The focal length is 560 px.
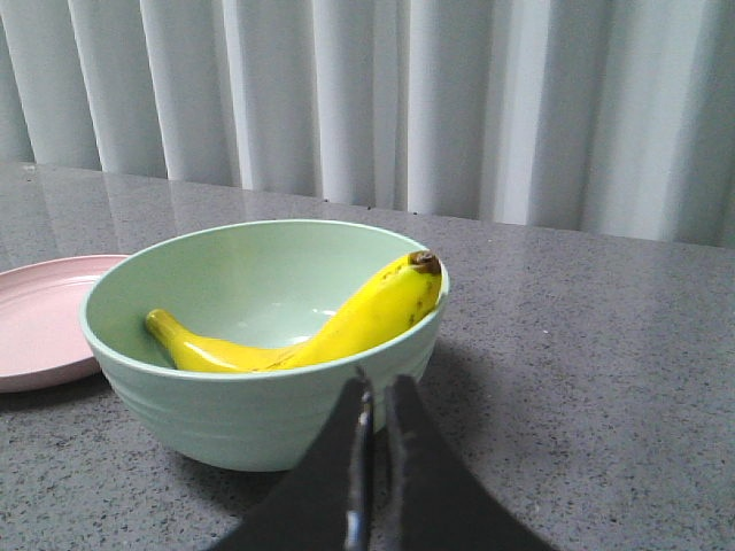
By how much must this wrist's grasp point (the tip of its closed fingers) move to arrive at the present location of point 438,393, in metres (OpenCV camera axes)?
(0.043, 0.054, 0.257)

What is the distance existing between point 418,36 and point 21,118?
76.6 cm

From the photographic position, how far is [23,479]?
308 mm

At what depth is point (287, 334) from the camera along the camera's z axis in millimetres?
398

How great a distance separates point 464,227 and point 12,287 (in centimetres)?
46.8

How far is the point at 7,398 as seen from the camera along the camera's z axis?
0.37 meters

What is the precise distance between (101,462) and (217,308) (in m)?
0.12

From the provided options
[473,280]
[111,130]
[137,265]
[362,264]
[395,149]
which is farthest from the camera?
[111,130]

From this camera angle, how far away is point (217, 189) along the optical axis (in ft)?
2.76

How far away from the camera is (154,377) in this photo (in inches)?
9.25

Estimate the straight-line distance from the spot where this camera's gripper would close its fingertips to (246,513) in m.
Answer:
0.20

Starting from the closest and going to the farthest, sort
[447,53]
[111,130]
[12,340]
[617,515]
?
1. [617,515]
2. [12,340]
3. [447,53]
4. [111,130]

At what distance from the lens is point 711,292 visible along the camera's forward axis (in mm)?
507

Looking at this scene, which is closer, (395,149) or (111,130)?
(395,149)

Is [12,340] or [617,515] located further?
[12,340]

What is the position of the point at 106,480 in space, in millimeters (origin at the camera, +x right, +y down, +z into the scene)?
(-143, 117, 306)

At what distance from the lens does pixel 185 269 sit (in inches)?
14.81

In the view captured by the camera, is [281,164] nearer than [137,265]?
No

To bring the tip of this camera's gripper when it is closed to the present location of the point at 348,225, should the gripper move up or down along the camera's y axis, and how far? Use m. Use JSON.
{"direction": "up", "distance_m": 0.059}

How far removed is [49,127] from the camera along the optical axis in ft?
3.25

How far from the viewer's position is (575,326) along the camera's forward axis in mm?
454

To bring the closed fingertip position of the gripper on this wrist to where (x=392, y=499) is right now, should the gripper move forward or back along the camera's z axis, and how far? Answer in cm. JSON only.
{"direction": "back", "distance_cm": 4.6}

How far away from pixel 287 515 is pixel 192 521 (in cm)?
24.4

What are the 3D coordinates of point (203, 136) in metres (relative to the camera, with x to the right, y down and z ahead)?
(-0.261, -0.198, 0.878)

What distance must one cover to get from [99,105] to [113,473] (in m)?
0.76

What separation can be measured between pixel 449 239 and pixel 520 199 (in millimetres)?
113

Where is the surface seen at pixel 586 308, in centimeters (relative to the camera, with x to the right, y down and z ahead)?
(18.3, 3.8, 48.3)
